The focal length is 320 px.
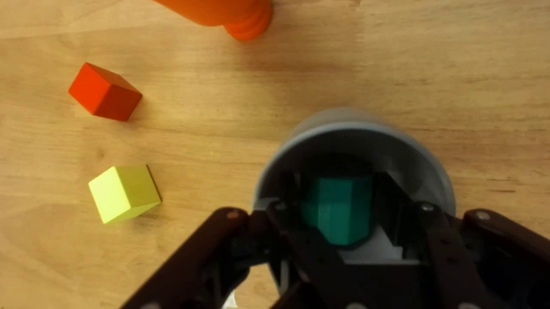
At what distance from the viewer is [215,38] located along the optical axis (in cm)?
23.9

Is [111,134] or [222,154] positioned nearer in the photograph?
[222,154]

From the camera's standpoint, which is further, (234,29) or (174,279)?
(234,29)

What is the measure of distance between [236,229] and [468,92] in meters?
0.160

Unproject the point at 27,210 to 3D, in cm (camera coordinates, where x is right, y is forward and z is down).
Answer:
(-22.9, 29.0, 5.1)

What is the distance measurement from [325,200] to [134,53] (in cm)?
20.8

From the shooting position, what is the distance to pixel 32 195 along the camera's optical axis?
0.949 ft

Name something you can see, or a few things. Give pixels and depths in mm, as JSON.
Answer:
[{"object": "yellow block", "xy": [125, 195], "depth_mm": 223}, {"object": "red block", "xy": [105, 92], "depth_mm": 228}, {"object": "green block", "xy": [337, 211], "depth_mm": 154}]

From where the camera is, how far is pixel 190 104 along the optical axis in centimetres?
24.3

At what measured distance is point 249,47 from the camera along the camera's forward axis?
0.754 feet

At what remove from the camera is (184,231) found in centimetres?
23.8

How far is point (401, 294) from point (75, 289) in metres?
0.285

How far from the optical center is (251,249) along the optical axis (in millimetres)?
116

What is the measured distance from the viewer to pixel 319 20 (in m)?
0.215

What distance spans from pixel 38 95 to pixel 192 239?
0.933 feet

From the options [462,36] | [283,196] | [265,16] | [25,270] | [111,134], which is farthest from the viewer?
[25,270]

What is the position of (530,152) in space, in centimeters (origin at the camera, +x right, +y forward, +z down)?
(14.1, 17.4, -0.2)

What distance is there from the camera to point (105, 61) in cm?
27.1
